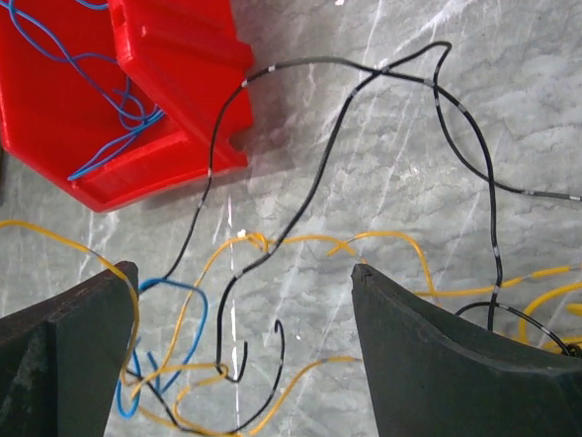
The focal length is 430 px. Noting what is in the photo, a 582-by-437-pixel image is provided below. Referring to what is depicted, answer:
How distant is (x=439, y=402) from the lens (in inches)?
3.08

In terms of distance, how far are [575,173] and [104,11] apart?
274 millimetres

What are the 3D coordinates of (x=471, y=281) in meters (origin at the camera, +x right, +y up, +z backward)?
(0.069, -0.024, -0.169)

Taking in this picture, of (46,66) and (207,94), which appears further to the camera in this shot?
(46,66)

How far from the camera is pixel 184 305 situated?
26.3 centimetres

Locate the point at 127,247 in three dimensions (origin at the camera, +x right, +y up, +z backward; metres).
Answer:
(-0.114, -0.020, -0.291)

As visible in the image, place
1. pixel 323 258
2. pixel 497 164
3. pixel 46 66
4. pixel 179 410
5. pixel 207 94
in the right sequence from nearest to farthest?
pixel 497 164
pixel 207 94
pixel 323 258
pixel 46 66
pixel 179 410

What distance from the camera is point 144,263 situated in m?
0.28

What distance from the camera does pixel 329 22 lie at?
0.19 m

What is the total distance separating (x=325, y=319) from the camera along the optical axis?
20.7 centimetres

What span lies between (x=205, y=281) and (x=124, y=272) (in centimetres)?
12.3

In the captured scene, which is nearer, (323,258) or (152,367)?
(323,258)

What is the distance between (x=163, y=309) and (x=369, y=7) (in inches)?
8.26

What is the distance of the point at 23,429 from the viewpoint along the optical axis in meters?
0.07

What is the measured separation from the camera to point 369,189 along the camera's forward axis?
189 millimetres

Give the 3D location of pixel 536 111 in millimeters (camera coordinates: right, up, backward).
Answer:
(84, 37, -152)

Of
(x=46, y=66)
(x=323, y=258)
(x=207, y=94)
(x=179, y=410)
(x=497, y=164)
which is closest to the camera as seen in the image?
(x=497, y=164)

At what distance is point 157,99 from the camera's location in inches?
6.48

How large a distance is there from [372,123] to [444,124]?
30mm

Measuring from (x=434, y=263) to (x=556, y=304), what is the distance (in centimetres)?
4.3

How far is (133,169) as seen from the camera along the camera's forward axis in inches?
8.41

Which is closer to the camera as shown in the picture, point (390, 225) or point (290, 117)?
point (390, 225)

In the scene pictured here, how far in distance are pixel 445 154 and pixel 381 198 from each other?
3.1 cm
